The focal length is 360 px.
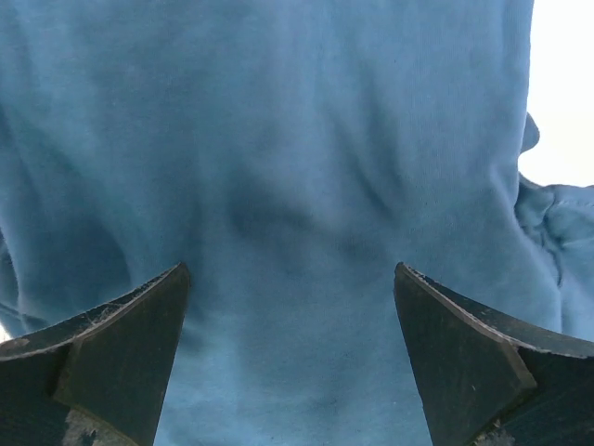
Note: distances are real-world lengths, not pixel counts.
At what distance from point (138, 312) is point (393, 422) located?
122 millimetres

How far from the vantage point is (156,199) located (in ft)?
0.47

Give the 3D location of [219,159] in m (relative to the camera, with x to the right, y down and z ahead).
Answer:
(-0.029, -0.025, 0.141)

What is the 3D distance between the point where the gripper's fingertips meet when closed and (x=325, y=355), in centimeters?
4.0

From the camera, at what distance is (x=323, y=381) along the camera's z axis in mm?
159

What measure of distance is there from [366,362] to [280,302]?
1.87 inches

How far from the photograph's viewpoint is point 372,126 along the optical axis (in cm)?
14.6

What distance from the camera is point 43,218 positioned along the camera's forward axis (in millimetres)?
144

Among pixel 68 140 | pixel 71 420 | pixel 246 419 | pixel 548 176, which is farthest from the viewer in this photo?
pixel 548 176

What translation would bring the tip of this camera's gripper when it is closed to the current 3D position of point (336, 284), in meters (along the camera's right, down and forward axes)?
(0.019, 0.005, 0.004)

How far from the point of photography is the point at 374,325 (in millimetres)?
157

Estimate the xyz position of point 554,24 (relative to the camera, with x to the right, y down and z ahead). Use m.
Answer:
(0.133, -0.102, 0.185)

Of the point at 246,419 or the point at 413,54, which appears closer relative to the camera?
the point at 413,54

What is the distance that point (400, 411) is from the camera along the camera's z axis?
159mm

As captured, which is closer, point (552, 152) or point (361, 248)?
point (361, 248)

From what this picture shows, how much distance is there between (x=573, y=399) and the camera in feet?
0.18

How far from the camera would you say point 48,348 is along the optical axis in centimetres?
6.8

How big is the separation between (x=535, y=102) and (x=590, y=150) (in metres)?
0.04

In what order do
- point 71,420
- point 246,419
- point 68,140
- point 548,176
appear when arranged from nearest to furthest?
1. point 71,420
2. point 68,140
3. point 246,419
4. point 548,176

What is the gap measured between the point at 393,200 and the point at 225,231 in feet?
0.23

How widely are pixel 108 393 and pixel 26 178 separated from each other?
0.336 ft

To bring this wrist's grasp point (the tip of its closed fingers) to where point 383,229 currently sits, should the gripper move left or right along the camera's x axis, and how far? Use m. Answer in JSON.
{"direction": "right", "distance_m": 0.039}

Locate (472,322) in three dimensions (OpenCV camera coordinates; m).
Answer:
(0.043, 0.024, 0.087)

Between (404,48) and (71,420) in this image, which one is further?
(404,48)

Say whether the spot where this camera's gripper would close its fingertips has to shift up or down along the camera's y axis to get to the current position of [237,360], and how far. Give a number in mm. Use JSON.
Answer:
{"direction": "down", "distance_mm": 37}

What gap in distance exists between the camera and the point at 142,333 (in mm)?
104

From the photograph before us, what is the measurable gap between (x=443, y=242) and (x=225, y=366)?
0.346ft
